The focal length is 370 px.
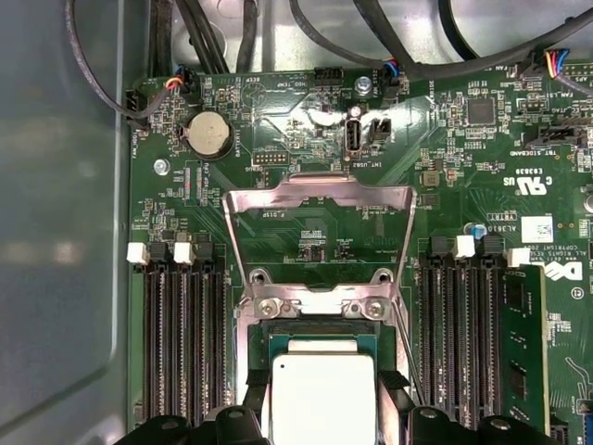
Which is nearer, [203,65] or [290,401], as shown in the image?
[290,401]

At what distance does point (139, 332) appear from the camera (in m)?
0.17

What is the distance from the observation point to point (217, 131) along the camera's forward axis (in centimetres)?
16.7

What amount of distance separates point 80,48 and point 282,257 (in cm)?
11.5

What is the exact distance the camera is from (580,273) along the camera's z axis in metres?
0.16

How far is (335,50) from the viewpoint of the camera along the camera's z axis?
170 millimetres

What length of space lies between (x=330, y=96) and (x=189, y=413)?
15.7 cm

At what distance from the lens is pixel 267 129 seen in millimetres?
170

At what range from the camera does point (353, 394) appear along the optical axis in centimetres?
14.3

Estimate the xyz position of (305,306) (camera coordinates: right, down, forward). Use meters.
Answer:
(0.004, 0.034, 0.160)

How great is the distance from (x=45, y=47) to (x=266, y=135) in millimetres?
88

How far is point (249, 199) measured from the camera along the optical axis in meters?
0.17

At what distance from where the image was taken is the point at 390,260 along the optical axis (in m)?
0.16

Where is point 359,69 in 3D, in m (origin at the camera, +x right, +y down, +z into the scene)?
(0.030, -0.073, 0.167)

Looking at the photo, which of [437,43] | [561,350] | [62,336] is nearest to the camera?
[62,336]

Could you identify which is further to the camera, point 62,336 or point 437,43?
point 437,43

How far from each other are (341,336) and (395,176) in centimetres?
7.4

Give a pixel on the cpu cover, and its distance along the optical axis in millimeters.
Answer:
(320, 195), 164 millimeters
